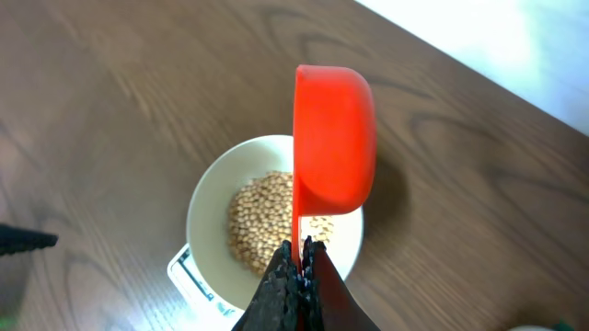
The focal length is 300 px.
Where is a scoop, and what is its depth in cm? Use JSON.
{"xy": [334, 124], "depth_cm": 9.5}
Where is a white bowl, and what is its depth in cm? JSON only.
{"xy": [260, 155], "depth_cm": 32.6}
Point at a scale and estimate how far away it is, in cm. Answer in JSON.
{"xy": [215, 313], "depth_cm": 34.8}
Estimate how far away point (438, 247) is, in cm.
33.9
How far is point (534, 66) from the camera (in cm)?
32.6
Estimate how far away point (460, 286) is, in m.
0.324
